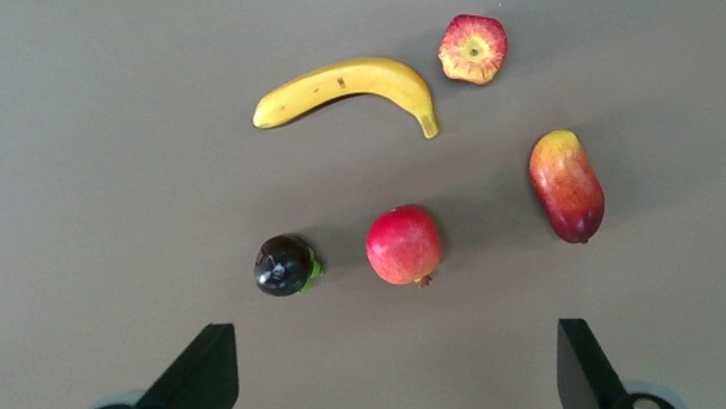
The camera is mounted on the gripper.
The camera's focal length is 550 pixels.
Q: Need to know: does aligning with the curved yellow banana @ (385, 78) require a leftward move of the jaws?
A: Yes
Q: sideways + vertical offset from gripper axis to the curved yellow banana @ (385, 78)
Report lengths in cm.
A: left 4.0 and up 7.7
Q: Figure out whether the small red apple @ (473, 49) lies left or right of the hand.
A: right
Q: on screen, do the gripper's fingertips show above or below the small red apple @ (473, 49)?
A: Below
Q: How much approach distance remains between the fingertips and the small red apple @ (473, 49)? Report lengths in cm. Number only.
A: 35.6
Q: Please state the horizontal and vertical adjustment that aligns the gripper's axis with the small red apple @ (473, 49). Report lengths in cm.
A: right 4.6 and up 10.3
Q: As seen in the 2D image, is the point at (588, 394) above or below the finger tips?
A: Below
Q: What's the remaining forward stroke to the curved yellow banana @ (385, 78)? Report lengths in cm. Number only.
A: 39.1
